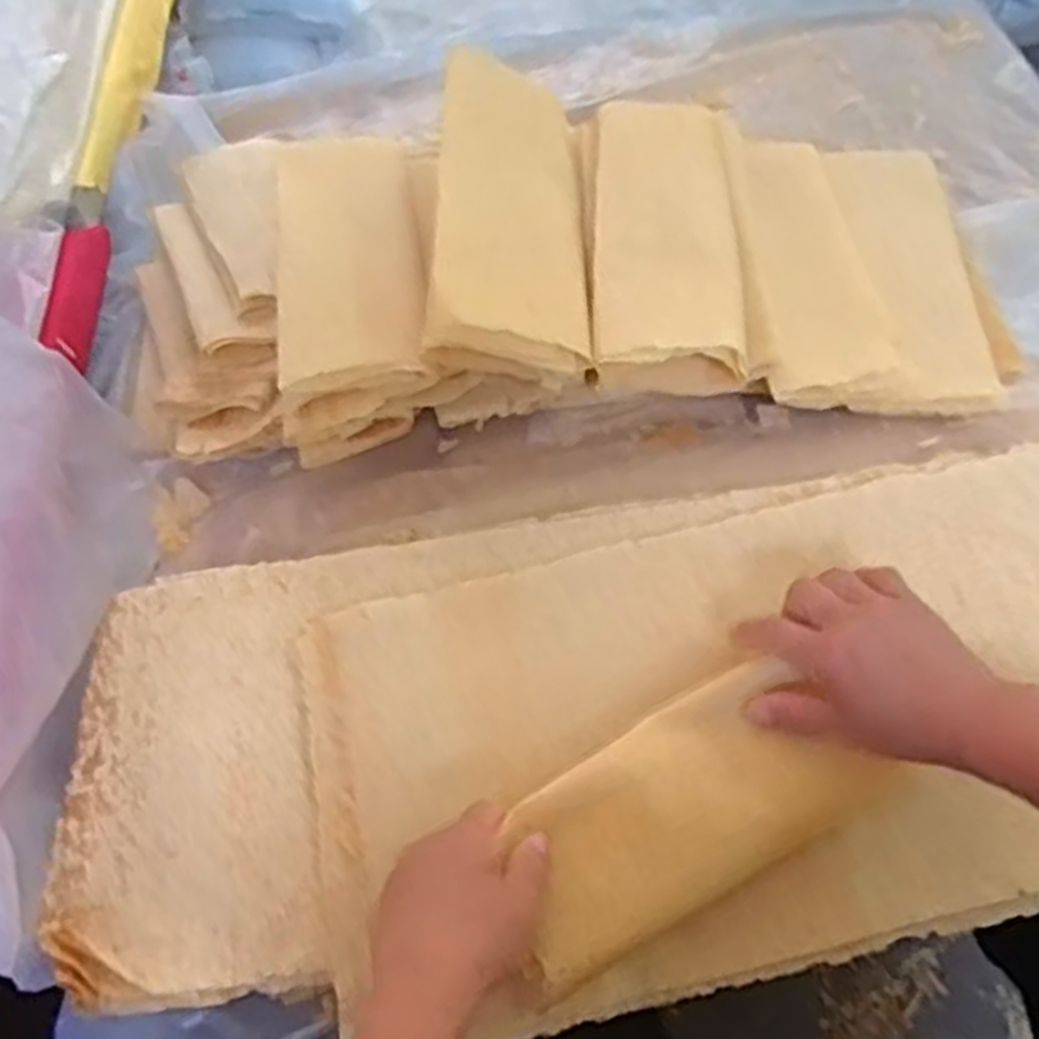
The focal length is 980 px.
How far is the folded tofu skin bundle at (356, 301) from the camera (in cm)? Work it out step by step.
Edges: (332, 140), (365, 449)
Actual size: about 24.2 cm
Size in pixels = sqrt((365 - 332)^2 + (449 - 140)^2) = 311 px
Distance from the camera = focal length * actual size / size in pixels = 980 * 24.2 / 311 = 76.3 cm
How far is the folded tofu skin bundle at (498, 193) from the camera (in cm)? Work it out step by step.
Edges: (523, 75), (502, 373)
Actual size: about 21.9 cm
Size in pixels = sqrt((523 - 502)^2 + (373 - 75)^2) = 299 px
Distance from the camera = focal length * actual size / size in pixels = 980 * 21.9 / 299 = 71.8 cm
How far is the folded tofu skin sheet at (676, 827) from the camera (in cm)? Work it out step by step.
Edges: (537, 980), (892, 761)
Actual size: about 23.1 cm
Size in pixels = sqrt((892 - 537)^2 + (980 - 761)^2) = 417 px
Distance from the camera = focal length * actual size / size in pixels = 980 * 23.1 / 417 = 54.3 cm
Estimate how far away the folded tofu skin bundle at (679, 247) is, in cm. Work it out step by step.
Edges: (671, 104), (670, 392)
Actual size: about 22.1 cm
Size in pixels = sqrt((671 - 670)^2 + (392 - 104)^2) = 288 px
Distance from the camera = focal length * actual size / size in pixels = 980 * 22.1 / 288 = 75.2 cm
